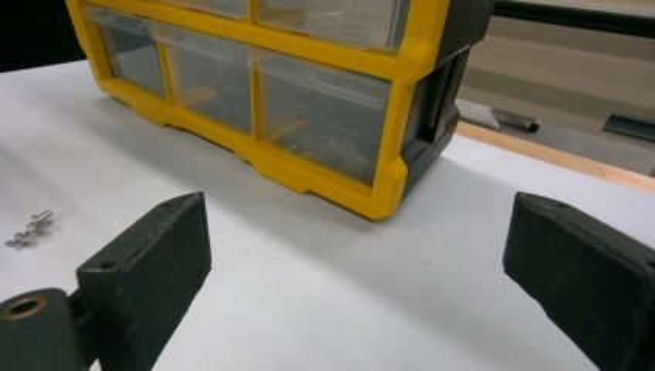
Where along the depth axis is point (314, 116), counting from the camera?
About 0.252 metres.
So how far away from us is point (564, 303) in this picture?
Looks like 0.078 metres.
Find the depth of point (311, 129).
0.259 metres or so.
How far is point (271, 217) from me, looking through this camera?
The depth is 0.252 metres.
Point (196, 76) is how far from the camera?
Estimated at 0.310 metres.
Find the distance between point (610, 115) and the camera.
Its depth is about 0.977 metres.
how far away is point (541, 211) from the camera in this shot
The depth is 0.085 metres.
